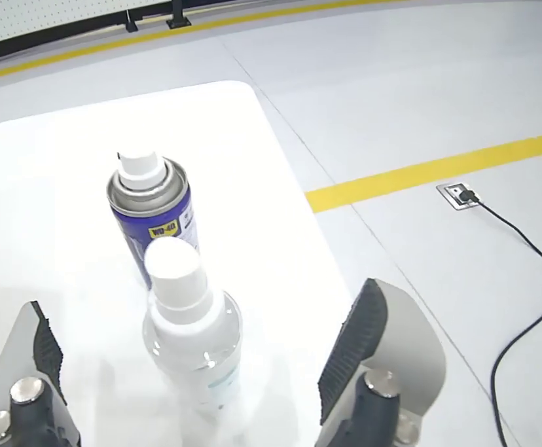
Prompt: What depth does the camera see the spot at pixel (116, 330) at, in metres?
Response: 0.203 m

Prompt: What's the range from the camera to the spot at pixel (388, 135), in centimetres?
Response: 142.5 cm

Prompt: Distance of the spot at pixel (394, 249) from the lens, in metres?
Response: 1.037 m

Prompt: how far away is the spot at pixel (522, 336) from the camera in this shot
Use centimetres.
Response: 86.3 cm

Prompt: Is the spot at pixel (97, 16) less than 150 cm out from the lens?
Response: nope

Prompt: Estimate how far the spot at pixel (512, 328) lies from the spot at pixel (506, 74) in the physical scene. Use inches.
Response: 58.3 in

